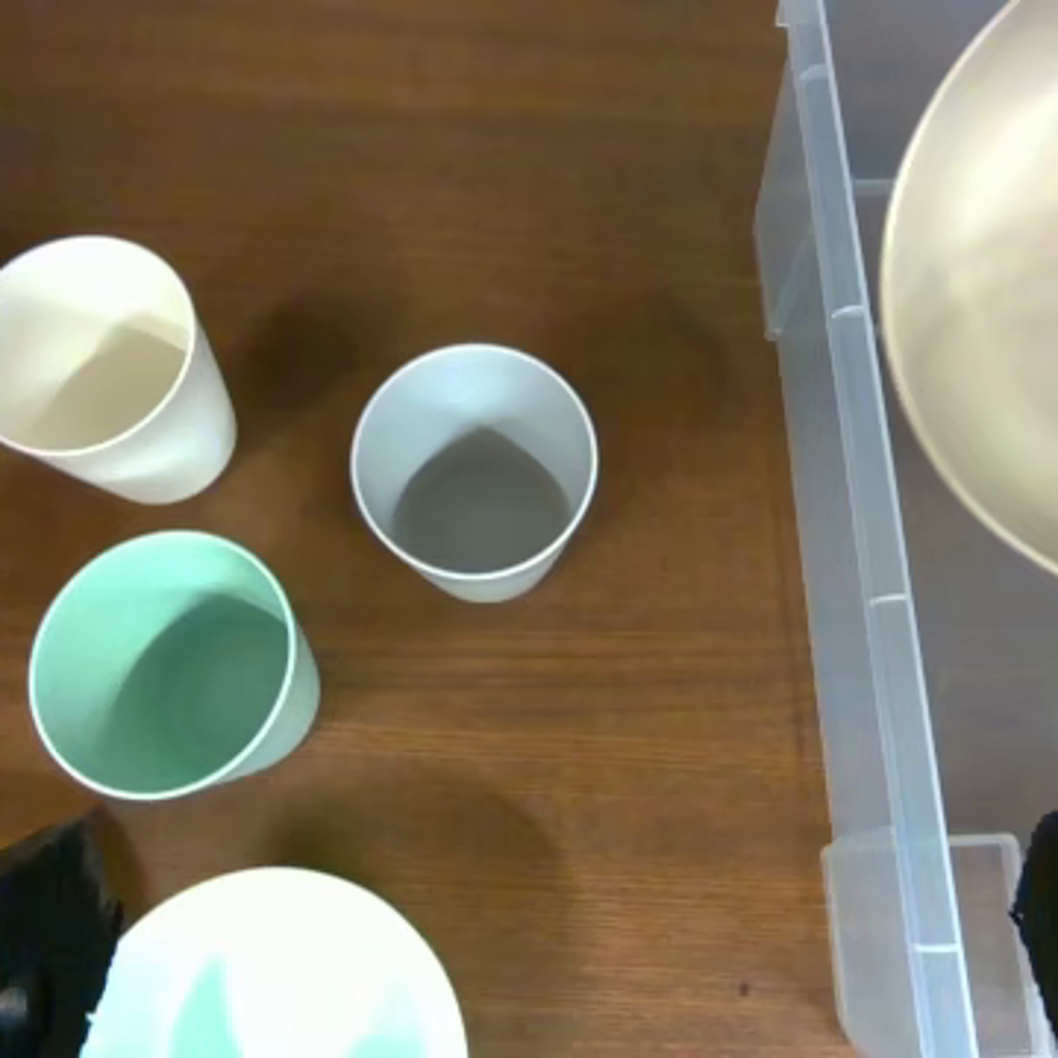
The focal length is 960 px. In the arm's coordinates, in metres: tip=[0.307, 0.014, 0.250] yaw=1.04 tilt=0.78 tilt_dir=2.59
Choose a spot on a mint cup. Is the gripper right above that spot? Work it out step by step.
Mint cup: at (171, 662)
Going straight down, the gripper lands at: (551, 853)
Gap right in the image ≈ -0.138 m
Gap up in the image ≈ 0.064 m
Image right, in the arm's axes = (cos(yaw), sin(yaw)) = (cos(1.04), sin(1.04)) = (0.506, 0.862)
Image up, in the arm's axes = (-sin(yaw), cos(yaw)) = (-0.862, 0.506)
Move = gap right × image right + gap up × image up = -0.138 × (0.506, 0.862) + 0.064 × (-0.862, 0.506) = (-0.125, -0.087) m
New position = tip + move = (0.307, 0.014) + (-0.125, -0.087) = (0.182, -0.073) m
Length of the move = √((-0.125)² + (-0.087)²) = 0.152 m
Lined up (within 0.02 m)? 0.152 ≥ 0.02, so no
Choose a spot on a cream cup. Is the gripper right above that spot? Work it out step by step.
Cream cup: at (86, 371)
Going straight down, the gripper lands at: (551, 853)
Gap right in the image ≈ -0.176 m
Gap up in the image ≈ 0.168 m
Image right, in the arm's axes = (cos(yaw), sin(yaw)) = (cos(1.04), sin(1.04)) = (0.506, 0.862)
Image up, in the arm's axes = (-sin(yaw), cos(yaw)) = (-0.862, 0.506)
Move = gap right × image right + gap up × image up = -0.176 × (0.506, 0.862) + 0.168 × (-0.862, 0.506) = (-0.234, -0.067) m
New position = tip + move = (0.307, 0.014) + (-0.234, -0.067) = (0.073, -0.053) m
Length of the move = √((-0.234)² + (-0.067)²) = 0.243 m
Lined up (within 0.02 m)? 0.243 ≥ 0.02, so no
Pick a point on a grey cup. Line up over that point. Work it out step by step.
Grey cup: at (474, 468)
Going straight down, the gripper lands at: (551, 853)
Gap right in the image ≈ -0.032 m
Gap up in the image ≈ 0.144 m
Image right, in the arm's axes = (cos(yaw), sin(yaw)) = (cos(1.04), sin(1.04)) = (0.506, 0.862)
Image up, in the arm's axes = (-sin(yaw), cos(yaw)) = (-0.862, 0.506)
Move = gap right × image right + gap up × image up = -0.032 × (0.506, 0.862) + 0.144 × (-0.862, 0.506) = (-0.140, 0.045) m
New position = tip + move = (0.307, 0.014) + (-0.140, 0.045) = (0.167, 0.059) m
Length of the move = √((-0.140)² + 0.045²) = 0.147 m
Lined up before the move (within 0.02 m)? 0.147 ≥ 0.02, so no
